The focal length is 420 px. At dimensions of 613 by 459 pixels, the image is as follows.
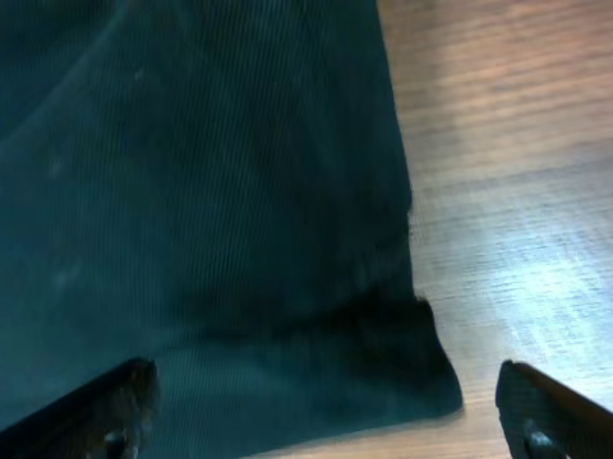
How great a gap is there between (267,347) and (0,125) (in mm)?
104

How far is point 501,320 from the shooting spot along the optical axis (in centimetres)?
13.5

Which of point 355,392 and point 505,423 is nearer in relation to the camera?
point 505,423

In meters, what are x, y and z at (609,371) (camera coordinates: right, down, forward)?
(0.108, 0.051, 0.141)

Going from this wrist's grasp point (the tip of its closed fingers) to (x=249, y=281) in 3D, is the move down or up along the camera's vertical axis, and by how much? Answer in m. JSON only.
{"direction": "up", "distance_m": 0.018}

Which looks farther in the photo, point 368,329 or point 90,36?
point 368,329

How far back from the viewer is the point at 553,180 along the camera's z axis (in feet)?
0.384

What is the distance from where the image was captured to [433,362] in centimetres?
14.2

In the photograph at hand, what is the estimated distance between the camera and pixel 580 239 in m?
0.123

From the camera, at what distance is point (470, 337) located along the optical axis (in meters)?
0.138

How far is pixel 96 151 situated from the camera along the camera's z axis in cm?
12.1

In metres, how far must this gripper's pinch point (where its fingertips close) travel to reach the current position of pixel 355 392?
0.057

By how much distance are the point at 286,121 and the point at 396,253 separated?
5.1 cm

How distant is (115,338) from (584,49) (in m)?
0.168

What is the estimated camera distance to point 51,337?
0.147 m

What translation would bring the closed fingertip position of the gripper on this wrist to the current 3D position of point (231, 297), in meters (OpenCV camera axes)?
(-0.029, -0.012, 0.040)

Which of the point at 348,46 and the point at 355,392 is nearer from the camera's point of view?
the point at 348,46

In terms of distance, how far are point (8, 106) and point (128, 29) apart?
0.139ft

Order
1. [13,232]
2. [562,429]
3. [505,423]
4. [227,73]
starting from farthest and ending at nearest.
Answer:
[13,232] → [227,73] → [505,423] → [562,429]

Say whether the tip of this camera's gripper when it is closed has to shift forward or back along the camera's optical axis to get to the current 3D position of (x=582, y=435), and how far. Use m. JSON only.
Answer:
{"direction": "back", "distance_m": 0.031}

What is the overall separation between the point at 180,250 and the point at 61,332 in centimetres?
5.5

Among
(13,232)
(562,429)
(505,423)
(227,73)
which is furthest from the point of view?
(13,232)

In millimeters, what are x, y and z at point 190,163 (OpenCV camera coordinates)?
(-33, -19, 122)

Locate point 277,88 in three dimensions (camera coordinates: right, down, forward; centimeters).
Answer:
(-0.7, -3.8, 11.1)

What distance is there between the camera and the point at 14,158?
0.124 metres

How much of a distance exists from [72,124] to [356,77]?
0.264ft

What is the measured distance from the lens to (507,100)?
110 mm
